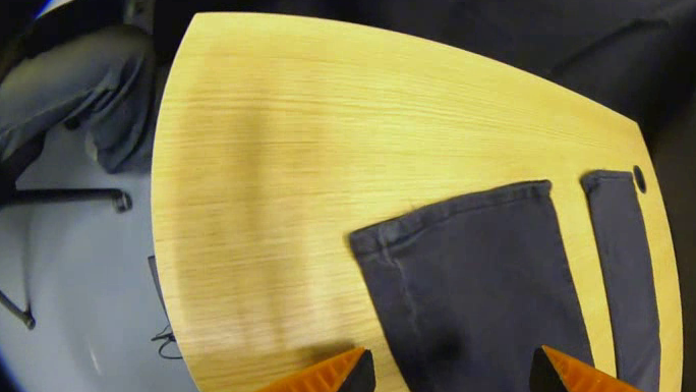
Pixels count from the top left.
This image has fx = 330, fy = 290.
Q: What's the depth of pixel x=545, y=99 in this frame in mm?
A: It's 313 millimetres away.
Q: distance from camera to pixel x=341, y=319 in mm?
A: Roughly 167 millimetres from the viewpoint.
Q: which is nearer, pixel x=234, y=267 or pixel x=484, y=143
A: Pixel x=234, y=267 is closer.
Q: Which is more close to camera, pixel x=263, y=297 or pixel x=418, y=71?
A: pixel x=263, y=297
Q: Along the viewing direction, how far away is pixel x=219, y=218 in mm?
A: About 161 millimetres.
